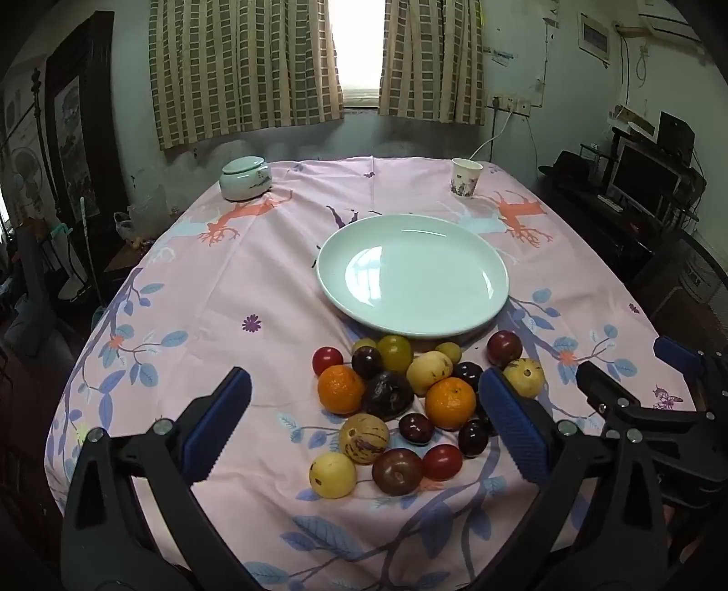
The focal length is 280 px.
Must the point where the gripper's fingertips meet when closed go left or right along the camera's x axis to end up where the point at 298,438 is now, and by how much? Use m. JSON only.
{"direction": "left", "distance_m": 0.059}

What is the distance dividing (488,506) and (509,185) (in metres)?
0.72

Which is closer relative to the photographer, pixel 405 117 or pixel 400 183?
pixel 400 183

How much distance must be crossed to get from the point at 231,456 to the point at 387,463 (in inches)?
5.55

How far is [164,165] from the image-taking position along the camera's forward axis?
1108mm

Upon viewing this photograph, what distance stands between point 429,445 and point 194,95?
4.720 feet

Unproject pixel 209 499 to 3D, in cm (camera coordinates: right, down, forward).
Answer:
(-13.1, 17.9, 15.8)

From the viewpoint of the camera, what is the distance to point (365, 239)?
431 mm

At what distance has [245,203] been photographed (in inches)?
23.69

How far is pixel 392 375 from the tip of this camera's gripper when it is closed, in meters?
0.11

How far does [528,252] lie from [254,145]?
48.70 inches

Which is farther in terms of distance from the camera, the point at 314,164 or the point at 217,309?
the point at 314,164

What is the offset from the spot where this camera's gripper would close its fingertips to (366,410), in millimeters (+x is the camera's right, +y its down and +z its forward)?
(3, 68, 90)

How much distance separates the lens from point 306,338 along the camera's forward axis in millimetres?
310

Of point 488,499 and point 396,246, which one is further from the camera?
point 396,246

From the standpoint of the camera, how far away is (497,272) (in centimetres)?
35.5

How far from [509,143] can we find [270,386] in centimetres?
146.0

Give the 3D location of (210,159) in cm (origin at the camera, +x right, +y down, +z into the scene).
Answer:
(-76.7, -64.5, 113.7)

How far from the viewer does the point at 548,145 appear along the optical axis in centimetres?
111.6

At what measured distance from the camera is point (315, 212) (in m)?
0.53

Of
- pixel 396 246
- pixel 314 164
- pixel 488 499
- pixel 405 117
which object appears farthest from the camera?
pixel 405 117

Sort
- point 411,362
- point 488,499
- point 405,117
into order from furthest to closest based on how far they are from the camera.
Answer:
1. point 405,117
2. point 411,362
3. point 488,499

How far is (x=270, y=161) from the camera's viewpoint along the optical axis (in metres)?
1.19

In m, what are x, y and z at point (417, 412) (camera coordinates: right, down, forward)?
(0.049, 0.114, 0.236)

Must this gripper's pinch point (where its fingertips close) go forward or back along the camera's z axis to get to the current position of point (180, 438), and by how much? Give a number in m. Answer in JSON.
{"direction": "back", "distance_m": 0.070}

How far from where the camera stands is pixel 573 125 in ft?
3.32

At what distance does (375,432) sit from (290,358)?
13.3cm
